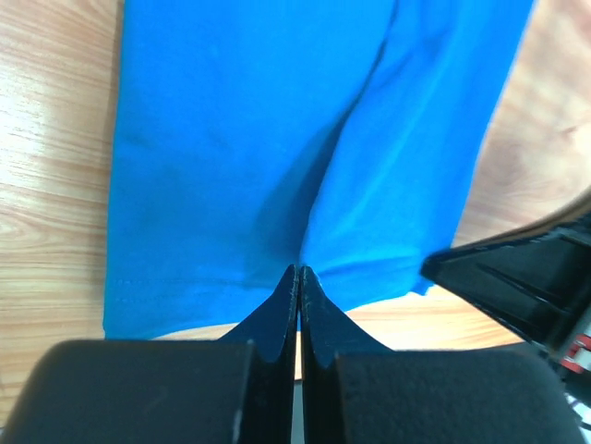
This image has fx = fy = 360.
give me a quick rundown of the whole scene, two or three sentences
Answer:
A piece of blue fabric with a long fold running through it lies on a light wood-grain surface. Black gripper jaws point up at it from the bottom edge, and another black pointed tool reaches in from the right. Part of something red shows at the right edge.
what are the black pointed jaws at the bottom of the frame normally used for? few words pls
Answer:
Gripping and picking things up
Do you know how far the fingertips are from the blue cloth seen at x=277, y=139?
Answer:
~5.8cm.
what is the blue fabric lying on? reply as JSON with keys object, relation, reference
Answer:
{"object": "blue fabric", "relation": "on", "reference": "light wood-grain surface"}
